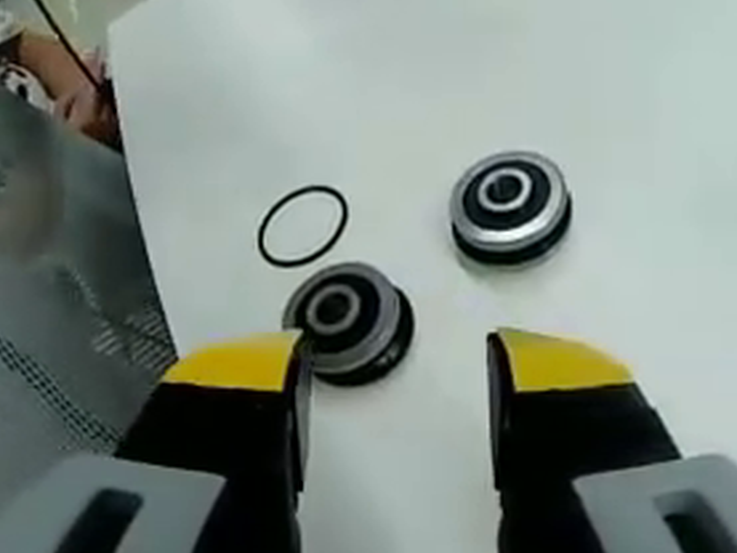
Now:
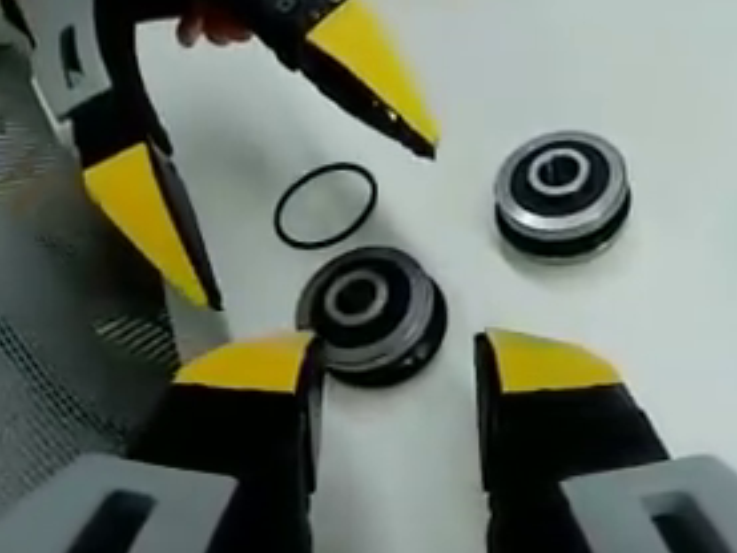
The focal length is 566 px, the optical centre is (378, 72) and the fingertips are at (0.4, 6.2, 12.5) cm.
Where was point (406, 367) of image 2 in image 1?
[381, 366]
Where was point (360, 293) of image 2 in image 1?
[336, 305]
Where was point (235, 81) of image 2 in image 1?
[215, 110]
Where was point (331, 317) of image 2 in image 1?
[312, 327]
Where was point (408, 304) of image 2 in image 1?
[378, 312]
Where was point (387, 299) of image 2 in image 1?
[359, 309]
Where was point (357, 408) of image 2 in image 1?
[340, 405]
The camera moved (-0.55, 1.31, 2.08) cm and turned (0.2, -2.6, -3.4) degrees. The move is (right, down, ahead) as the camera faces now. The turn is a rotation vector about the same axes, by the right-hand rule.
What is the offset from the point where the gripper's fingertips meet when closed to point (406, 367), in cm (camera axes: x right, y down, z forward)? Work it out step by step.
In image 1: (381, 366)
Lens distortion: too large to triangulate
Estimated depth ≈ 14.1 cm
Right of the camera ≈ 0.8 cm
Down from the camera ≈ 8.1 cm
From the fingertips = (right, down, depth) - fingertips = (0.8, 8.1, 14.1) - (0.4, 6.2, 12.5) = (0.4, 1.9, 1.6) cm
Between the fingers? no
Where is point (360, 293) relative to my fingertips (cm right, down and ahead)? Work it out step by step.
In image 1: (336, 305)
Lens distortion: too large to triangulate
Estimated depth ≈ 15.3 cm
Right of the camera ≈ -0.5 cm
Down from the camera ≈ 6.3 cm
From the fingertips = (right, down, depth) - fingertips = (-0.5, 6.3, 15.3) - (0.4, 6.2, 12.5) = (-0.9, 0.1, 2.8) cm
Between the fingers? no
